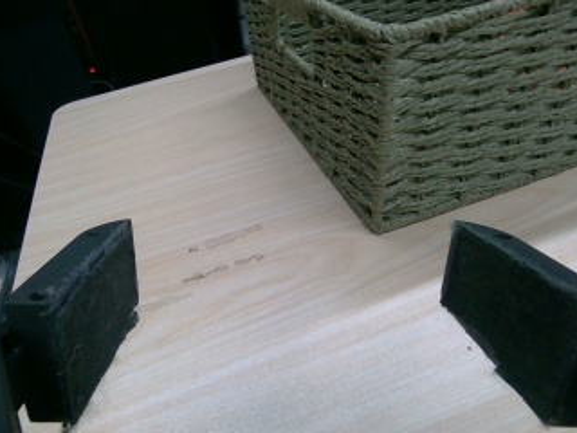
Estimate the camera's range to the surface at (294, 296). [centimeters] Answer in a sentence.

The distance from the camera to the surface at (294, 296) is 22.3cm.

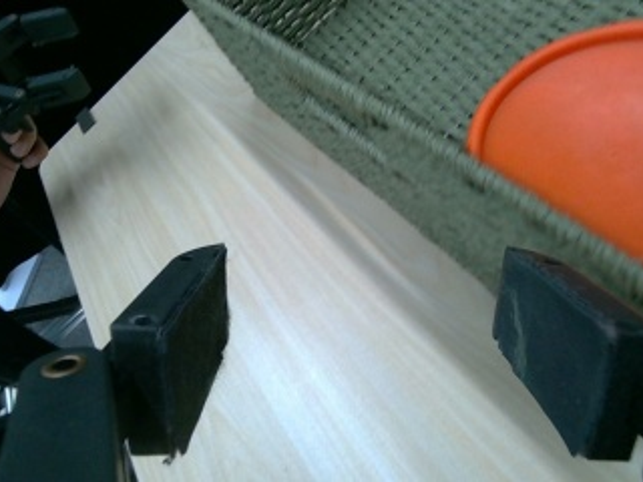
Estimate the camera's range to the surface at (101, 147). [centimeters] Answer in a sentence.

The distance from the camera to the surface at (101, 147) is 50.3cm.

